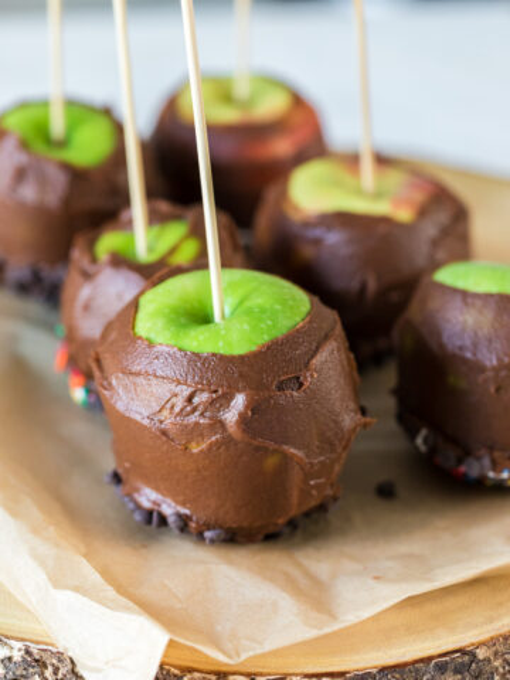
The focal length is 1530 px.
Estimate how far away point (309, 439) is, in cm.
46.1
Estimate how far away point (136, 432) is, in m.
0.47
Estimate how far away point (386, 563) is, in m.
0.48
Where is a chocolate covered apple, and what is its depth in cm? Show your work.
Location: (228, 403)
Endpoints: (177, 275), (276, 530)
Apparent size = √((276 - 177)² + (530 - 275)²) = 274 px
Physical size ≈ 8.3 cm
Depth = focal length × physical size / apparent size = 1530 × 8.3 / 274 = 46.3 cm
